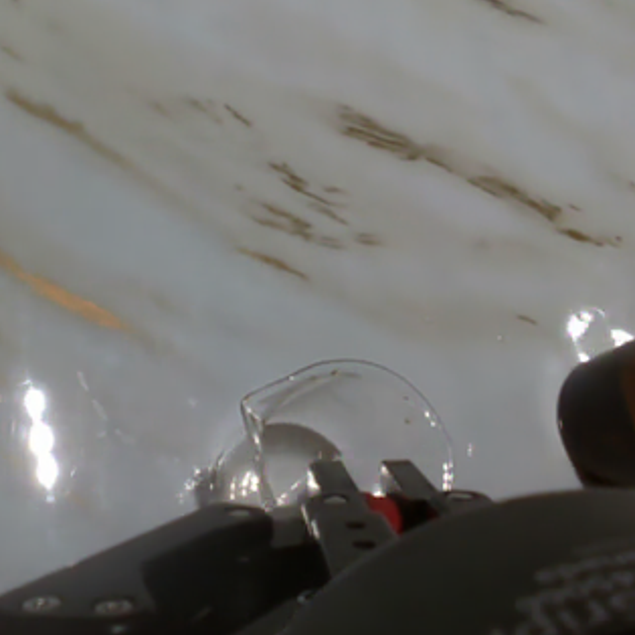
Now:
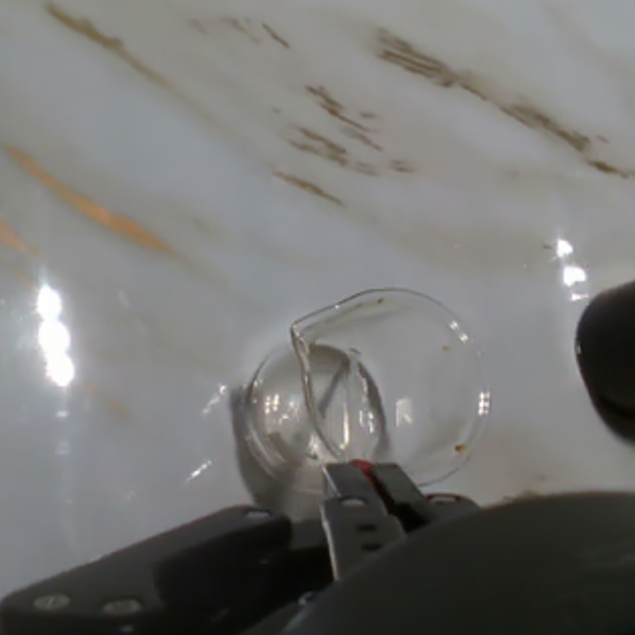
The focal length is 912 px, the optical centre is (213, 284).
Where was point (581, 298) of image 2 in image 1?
[561, 369]
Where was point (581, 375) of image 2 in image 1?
[565, 449]
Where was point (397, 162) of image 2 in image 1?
[363, 235]
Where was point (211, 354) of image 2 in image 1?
[175, 436]
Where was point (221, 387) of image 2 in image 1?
[195, 471]
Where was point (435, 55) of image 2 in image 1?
[399, 130]
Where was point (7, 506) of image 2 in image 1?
out of view
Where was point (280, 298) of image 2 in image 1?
[246, 376]
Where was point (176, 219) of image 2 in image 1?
[139, 298]
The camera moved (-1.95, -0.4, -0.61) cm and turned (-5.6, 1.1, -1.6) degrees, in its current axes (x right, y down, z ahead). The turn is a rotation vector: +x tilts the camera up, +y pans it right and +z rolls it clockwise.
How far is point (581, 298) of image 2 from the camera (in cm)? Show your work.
In image 1: (561, 369)
Lens distortion: small
Without the rotation = (561, 369) rotated by (5.6, -1.1, 1.6) degrees = (538, 289)
Parallax in x = 538 - 581 = -43 px
Pixels from centre = 538 - 213 = 325 px
Depth = (focal length * move right - pixels from centre * move ahead) / parallax = (912 * (-1.95) - 325 * (-0.61)) / (-43) = (-1778.4 - (-198.25)) / (-43) = -1580.15 / (-43) = 36.7 cm
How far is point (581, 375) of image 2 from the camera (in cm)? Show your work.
In image 1: (565, 449)
Lens distortion: small
Without the rotation = (565, 449) rotated by (5.6, -1.1, 1.6) degrees = (537, 367)
Parallax in x = 537 - 581 = -44 px
Pixels from centre = 537 - 213 = 324 px
Depth = (focal length * move right - pixels from centre * move ahead) / parallax = (912 * (-1.95) - 324 * (-0.61)) / (-44) = (-1778.4 - (-197.64)) / (-44) = -1580.76 / (-44) = 35.9 cm
